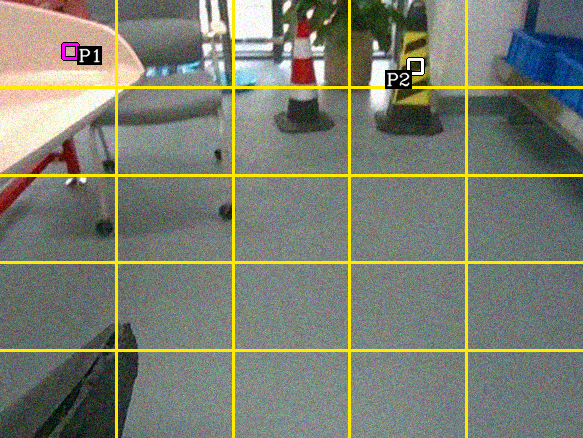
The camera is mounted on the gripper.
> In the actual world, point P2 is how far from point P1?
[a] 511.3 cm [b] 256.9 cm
[b]
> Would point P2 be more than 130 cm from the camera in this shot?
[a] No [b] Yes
[b]
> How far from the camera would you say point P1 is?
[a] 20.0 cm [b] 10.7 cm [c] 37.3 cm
[c]
